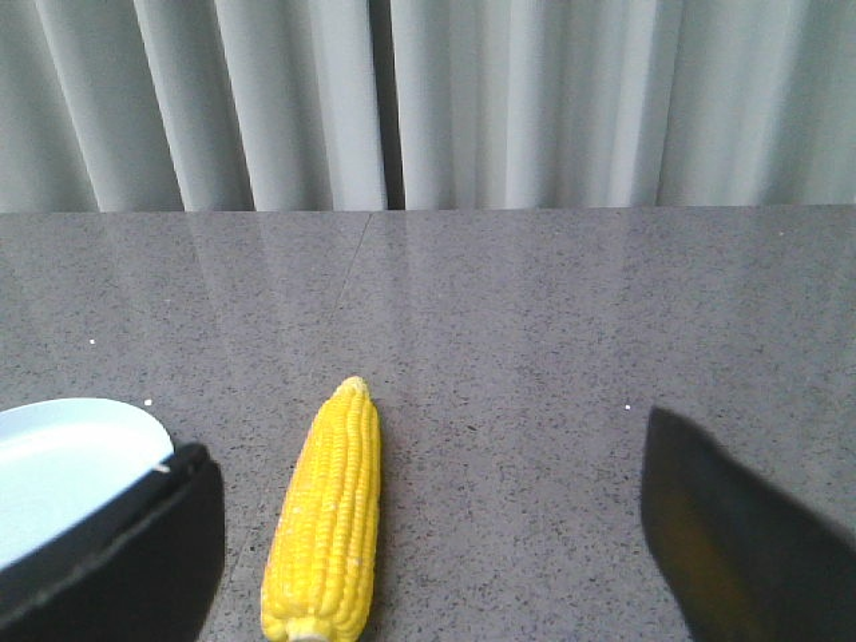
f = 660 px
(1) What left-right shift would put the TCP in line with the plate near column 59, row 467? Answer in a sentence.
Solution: The off-center distance of the plate near column 59, row 467 from the gripper centerline is 23.4 centimeters left.
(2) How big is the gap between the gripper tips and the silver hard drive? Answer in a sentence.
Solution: I don't see the silver hard drive anywhere in the frame.
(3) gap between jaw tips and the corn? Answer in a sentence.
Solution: The corn is located 22.2 centimeters from the end effector's fingertips.
